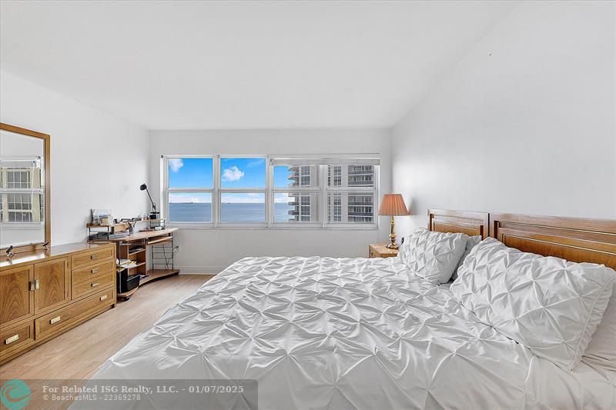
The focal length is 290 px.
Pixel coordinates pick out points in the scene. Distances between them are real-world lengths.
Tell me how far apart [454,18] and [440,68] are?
769 mm

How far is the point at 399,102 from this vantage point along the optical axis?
360 cm

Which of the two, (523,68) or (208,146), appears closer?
(523,68)

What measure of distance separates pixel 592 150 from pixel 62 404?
11.1ft

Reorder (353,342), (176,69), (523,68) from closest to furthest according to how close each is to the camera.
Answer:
(353,342) < (523,68) < (176,69)

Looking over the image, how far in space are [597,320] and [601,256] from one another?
0.36 m

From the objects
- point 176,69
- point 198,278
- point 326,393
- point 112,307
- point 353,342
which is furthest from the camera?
point 198,278

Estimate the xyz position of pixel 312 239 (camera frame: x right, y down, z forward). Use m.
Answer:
(0.07, 0.60, 4.95)

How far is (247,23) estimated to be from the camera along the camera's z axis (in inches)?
78.6

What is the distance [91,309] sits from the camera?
316 centimetres

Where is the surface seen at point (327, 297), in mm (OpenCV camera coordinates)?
(126, 594, 1843)

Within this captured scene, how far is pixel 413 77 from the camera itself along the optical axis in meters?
2.85

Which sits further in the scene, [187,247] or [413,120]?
[187,247]

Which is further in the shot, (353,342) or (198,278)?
(198,278)

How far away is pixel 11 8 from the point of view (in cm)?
182

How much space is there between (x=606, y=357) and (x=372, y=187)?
13.4ft

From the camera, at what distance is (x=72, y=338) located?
271 centimetres

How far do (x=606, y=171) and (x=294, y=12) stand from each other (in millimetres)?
1903

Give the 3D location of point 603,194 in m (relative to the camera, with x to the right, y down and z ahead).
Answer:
(1.35, -0.05, 1.31)

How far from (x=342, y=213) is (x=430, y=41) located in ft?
10.6

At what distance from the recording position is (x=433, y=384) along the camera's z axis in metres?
1.05

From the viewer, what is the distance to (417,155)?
11.9 feet

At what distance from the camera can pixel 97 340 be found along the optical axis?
8.82ft
